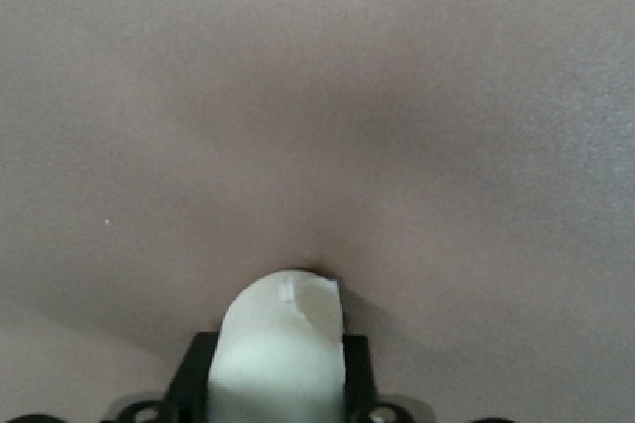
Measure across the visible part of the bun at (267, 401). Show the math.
Physical size ≈ 3.0 cm
Endpoints: (207, 399), (342, 404)
Apparent size = sqrt((342 - 207)^2 + (404 - 399)^2) = 135 px
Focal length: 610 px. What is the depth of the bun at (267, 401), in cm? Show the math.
Depth = focal length * physical size / apparent size = 610 * 3.0 / 135 = 13.6 cm
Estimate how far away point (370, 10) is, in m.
0.140
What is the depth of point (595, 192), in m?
0.150
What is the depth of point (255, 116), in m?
0.148
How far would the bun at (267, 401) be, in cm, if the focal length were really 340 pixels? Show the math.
Depth = focal length * physical size / apparent size = 340 * 3.0 / 135 = 7.6 cm
